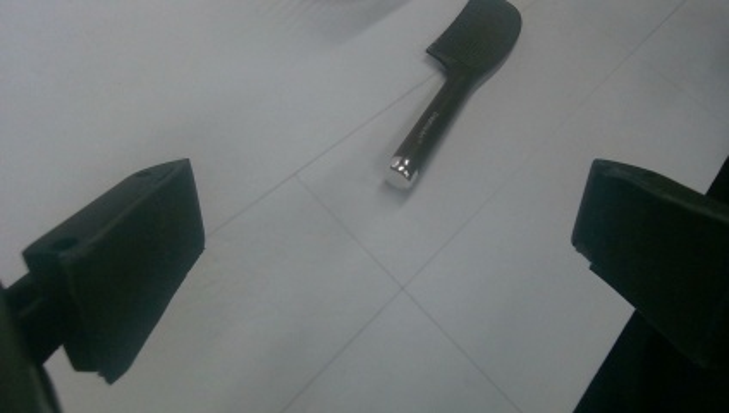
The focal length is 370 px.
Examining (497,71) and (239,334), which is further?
(497,71)

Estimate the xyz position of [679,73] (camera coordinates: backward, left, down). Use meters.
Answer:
(-0.323, -0.275, -0.117)

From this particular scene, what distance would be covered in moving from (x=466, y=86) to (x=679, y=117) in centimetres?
18.9

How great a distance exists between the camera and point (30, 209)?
194 mm

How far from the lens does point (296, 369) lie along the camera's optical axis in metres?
0.184

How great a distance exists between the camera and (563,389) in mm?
201

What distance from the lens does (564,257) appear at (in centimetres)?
23.3

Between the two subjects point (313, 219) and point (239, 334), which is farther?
point (313, 219)

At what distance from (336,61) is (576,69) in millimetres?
198

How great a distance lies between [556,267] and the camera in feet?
0.753

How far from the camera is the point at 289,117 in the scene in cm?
24.2

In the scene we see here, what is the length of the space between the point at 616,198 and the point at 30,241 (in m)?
0.249

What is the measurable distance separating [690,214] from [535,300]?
17.0 cm

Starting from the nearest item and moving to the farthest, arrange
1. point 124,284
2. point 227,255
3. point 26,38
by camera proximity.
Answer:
1. point 124,284
2. point 227,255
3. point 26,38

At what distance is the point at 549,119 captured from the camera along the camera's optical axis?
0.276 metres

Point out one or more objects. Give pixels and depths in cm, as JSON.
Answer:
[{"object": "comb", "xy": [456, 69], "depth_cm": 26.6}]

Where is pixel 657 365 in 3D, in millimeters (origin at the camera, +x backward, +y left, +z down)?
(-214, -170, 92)

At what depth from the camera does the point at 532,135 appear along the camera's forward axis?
0.880ft
